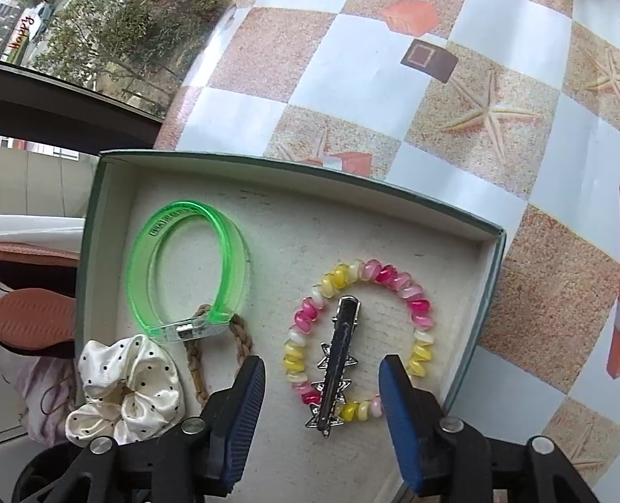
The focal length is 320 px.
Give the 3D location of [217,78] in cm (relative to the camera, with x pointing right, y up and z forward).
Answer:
(-5.8, 10.9, 17.4)

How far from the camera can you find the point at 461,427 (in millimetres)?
68

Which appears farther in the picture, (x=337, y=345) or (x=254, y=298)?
(x=254, y=298)

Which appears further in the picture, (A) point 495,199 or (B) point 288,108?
(B) point 288,108

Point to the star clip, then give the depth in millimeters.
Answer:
(335, 364), 130 millimeters

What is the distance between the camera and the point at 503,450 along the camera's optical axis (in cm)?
6.1

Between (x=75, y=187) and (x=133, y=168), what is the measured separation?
3.211 metres

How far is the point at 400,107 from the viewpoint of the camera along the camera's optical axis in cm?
13.7

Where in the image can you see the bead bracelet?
(360,341)

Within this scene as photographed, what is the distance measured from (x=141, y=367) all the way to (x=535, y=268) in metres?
0.214

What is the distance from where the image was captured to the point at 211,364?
6.42 inches

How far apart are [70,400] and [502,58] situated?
0.705 metres

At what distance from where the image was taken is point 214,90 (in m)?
0.174

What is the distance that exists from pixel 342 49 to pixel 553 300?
161 millimetres

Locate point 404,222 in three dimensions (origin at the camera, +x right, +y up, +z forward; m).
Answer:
(0.040, 0.013, 0.132)

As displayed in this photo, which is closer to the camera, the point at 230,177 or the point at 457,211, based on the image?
the point at 457,211

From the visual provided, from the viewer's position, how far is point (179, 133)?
182 mm

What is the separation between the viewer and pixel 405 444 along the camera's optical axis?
7.2cm

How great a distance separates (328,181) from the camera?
0.119 meters
